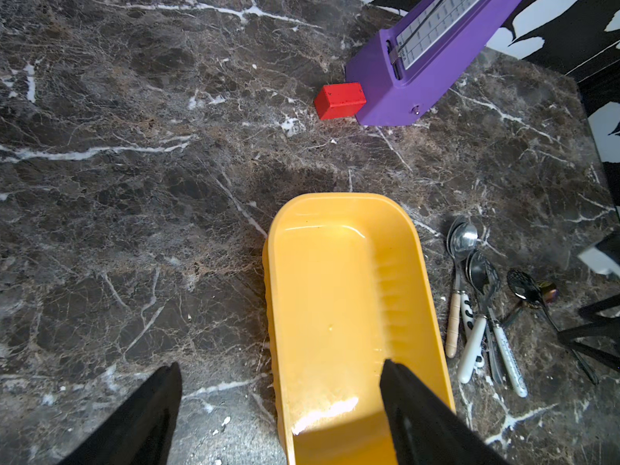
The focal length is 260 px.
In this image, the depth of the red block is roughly 0.328 m.
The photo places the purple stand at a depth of 0.333 m.
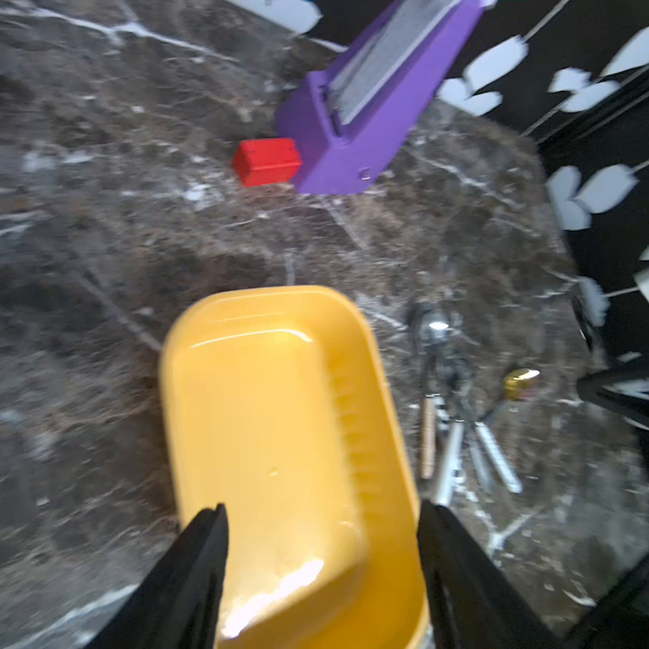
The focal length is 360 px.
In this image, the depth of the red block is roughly 0.337 m.
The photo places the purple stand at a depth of 0.352 m.
